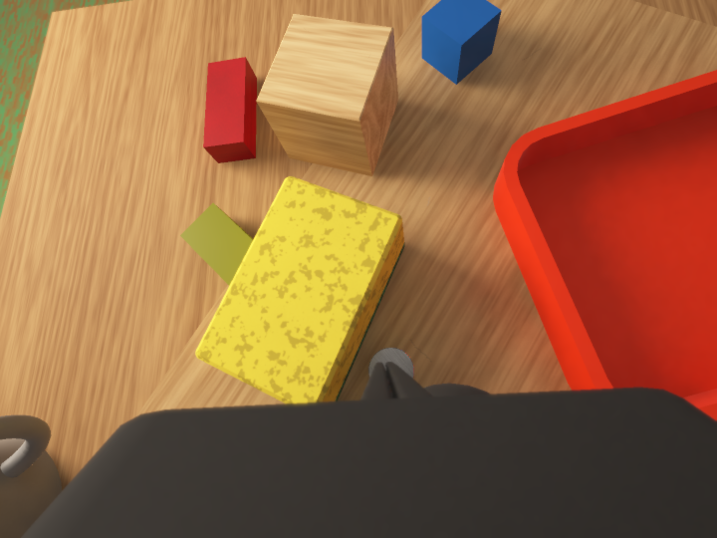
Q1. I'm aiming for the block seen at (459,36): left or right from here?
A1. right

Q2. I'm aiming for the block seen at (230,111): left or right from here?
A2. left

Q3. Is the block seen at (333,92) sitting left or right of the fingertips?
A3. left

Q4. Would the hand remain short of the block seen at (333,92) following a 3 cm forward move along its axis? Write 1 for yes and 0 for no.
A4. 1

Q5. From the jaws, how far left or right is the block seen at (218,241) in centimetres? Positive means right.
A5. -8.3

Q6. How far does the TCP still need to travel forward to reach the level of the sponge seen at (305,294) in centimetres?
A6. 4.4

